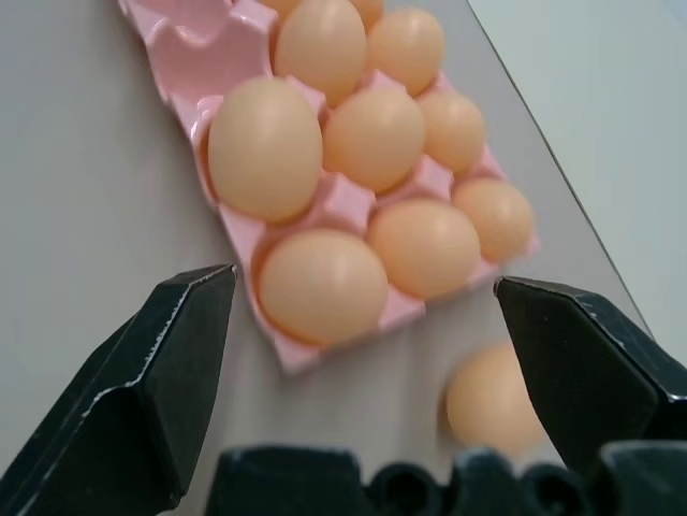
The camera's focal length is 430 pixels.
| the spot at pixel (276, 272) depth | 13.6 cm. |
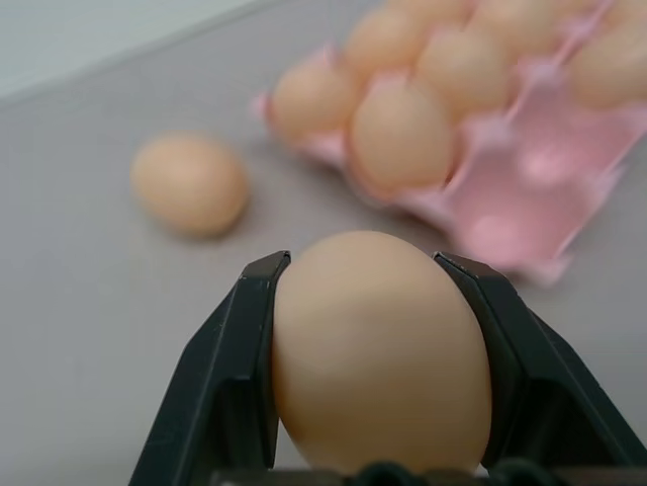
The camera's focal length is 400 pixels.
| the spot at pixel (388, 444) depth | 6.5 cm. |
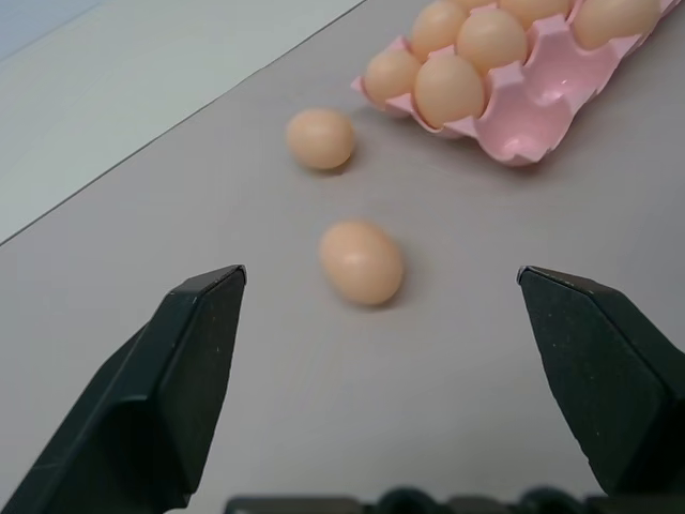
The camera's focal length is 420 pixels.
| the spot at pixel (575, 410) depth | 8.0 cm. |
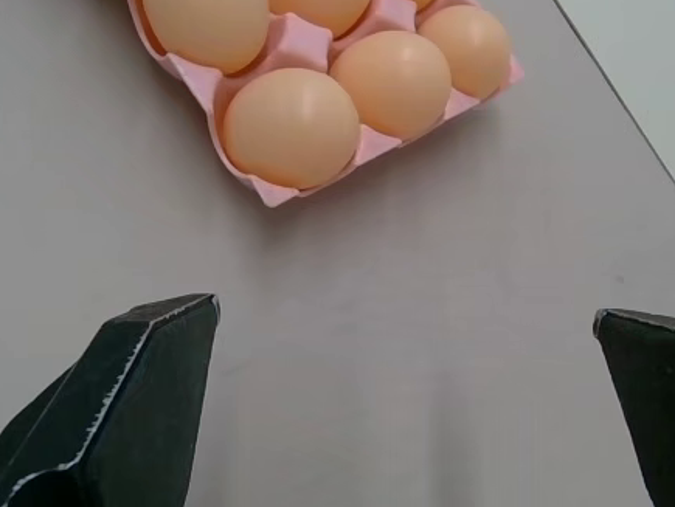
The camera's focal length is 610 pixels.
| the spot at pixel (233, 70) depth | 20.4 cm. |
